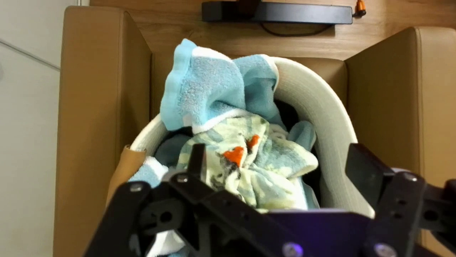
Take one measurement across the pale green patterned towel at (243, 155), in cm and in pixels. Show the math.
Real size ≈ 16.1 cm
Edges: (198, 133), (295, 180)
Size in pixels = √((295 - 198)² + (180 - 133)²) = 108 px
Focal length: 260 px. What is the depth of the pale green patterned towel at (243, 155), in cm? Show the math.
Depth = focal length · real size / size in pixels = 260 · 16.1 / 108 = 38.8 cm
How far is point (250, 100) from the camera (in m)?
0.420
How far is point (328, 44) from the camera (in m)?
1.228
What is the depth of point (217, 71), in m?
0.340
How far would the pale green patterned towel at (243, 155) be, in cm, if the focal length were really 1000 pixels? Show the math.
Depth = focal length · real size / size in pixels = 1000 · 16.1 / 108 = 149.1 cm
